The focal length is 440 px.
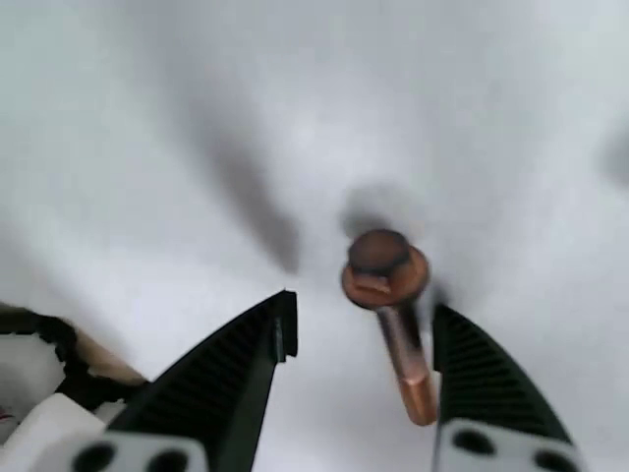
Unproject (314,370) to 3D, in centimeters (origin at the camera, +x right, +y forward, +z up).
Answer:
(0.0, 14.2, -4.3)

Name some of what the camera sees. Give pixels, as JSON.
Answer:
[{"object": "copper bolt", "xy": [386, 270]}]

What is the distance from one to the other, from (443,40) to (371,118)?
0.059ft

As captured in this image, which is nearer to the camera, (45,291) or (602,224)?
(602,224)

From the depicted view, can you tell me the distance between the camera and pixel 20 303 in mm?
177

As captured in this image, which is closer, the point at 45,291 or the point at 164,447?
the point at 164,447

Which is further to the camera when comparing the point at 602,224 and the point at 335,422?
the point at 335,422

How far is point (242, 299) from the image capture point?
0.430 feet

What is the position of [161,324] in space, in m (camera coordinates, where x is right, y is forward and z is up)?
(-0.053, 0.153, -0.030)

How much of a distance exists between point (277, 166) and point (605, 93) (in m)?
0.060

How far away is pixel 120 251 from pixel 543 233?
4.50 inches

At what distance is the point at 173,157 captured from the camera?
0.105 meters

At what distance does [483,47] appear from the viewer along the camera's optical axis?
0.231 feet

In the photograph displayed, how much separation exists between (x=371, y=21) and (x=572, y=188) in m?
0.046

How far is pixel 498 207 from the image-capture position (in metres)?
0.087

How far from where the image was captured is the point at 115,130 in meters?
0.105

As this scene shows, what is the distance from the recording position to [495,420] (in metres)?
0.077

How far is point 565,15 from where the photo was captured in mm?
64
